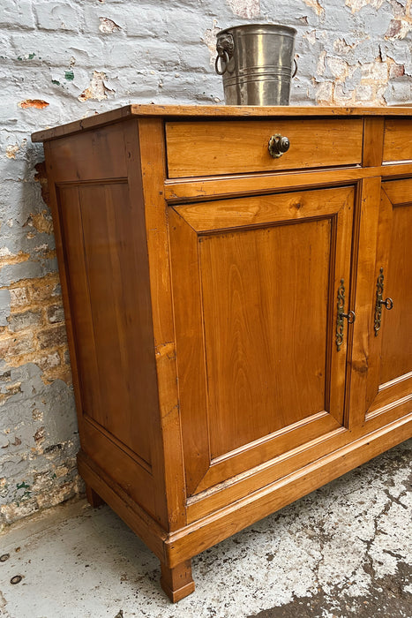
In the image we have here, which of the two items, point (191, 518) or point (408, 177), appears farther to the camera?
point (408, 177)

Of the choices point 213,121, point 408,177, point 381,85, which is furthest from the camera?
point 381,85

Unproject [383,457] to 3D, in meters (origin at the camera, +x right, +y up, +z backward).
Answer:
(0.72, -0.60, -2.02)

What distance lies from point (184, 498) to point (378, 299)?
900 millimetres

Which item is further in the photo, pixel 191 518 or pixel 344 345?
pixel 344 345

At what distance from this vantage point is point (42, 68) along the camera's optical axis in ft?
5.17

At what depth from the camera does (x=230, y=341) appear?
4.49 feet

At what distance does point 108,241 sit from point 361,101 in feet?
5.71

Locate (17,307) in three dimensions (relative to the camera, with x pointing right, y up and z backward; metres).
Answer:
(-0.63, 0.00, -1.65)

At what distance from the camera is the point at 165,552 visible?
133cm

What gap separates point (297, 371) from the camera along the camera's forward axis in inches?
60.7

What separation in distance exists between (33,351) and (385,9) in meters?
2.30

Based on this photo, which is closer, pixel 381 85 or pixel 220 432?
pixel 220 432

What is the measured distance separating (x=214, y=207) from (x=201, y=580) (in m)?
1.08

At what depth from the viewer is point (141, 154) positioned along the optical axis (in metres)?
1.08

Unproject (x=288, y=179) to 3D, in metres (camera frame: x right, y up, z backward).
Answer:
(0.22, 0.35, -1.35)

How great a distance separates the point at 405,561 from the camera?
1.49 metres

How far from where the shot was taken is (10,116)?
5.08 feet

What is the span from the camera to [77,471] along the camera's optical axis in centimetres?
187

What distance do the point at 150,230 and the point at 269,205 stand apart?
0.38 metres

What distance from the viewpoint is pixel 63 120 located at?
1.64 m

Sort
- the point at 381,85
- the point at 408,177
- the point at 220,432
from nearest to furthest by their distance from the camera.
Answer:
the point at 220,432 < the point at 408,177 < the point at 381,85

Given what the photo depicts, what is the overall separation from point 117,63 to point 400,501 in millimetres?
1825
